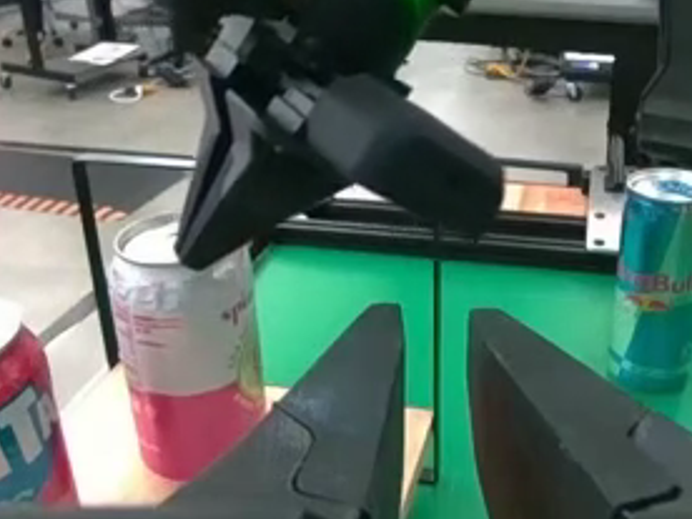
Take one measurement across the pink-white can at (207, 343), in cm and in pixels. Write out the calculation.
Actual size ≈ 6.4 cm
Edges: (120, 352), (258, 339)
Apparent size = √((258 - 120)² + (352 - 339)²) = 139 px
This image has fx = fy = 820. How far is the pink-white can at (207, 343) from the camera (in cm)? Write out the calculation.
Depth = focal length × actual size / apparent size = 820 × 6.4 / 139 = 37.8 cm
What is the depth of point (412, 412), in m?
0.436
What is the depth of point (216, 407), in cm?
38.7
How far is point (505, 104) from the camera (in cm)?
359.1
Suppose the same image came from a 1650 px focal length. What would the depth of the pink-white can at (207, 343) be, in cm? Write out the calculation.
Depth = focal length × actual size / apparent size = 1650 × 6.4 / 139 = 76.0 cm
